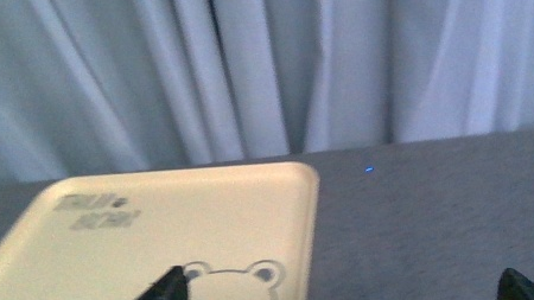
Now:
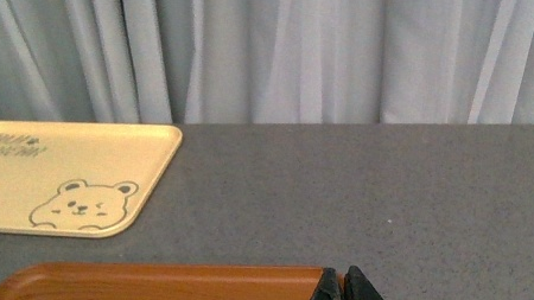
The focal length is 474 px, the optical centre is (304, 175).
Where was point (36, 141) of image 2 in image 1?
[124, 202]
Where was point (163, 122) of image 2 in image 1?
[281, 156]
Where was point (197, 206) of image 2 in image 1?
[381, 298]
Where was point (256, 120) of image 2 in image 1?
[404, 138]
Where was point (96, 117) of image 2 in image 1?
[190, 158]
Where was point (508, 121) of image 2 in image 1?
out of view
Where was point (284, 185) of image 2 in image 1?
[493, 246]
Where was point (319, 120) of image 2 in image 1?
[490, 128]
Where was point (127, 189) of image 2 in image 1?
[269, 273]
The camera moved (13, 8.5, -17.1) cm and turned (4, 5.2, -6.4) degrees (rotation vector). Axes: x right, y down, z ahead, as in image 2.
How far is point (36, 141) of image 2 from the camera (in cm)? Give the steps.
Match in image 1: (124, 202)
Lens distortion: small
Corrected for the turn = (124, 202) rotated by (-4, -5.2, 6.4) degrees = (68, 213)
Disparity in y = 213 - 141 = 72 px
Pixels from centre = 213 - 175 = 38 px
Depth = (focal length × move down - pixels from centre × move ahead) / disparity = (474 × 8.5 - 38 × (-17.1)) / 72 = (4029 - (-649.8)) / 72 = 4678.8 / 72 = 65.0 cm
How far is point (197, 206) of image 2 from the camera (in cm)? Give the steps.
Match in image 1: (381, 298)
Lens distortion: small
Corrected for the turn = (381, 298) rotated by (-4, -5.2, 6.4) degrees = (322, 338)
Disparity in y = 338 - 206 = 132 px
Pixels from centre = 338 - 175 = 163 px
Depth = (focal length × move down - pixels from centre × move ahead) / disparity = (474 × 8.5 - 163 × (-17.1)) / 132 = (4029 - (-2787.3)) / 132 = 6816.3 / 132 = 51.6 cm
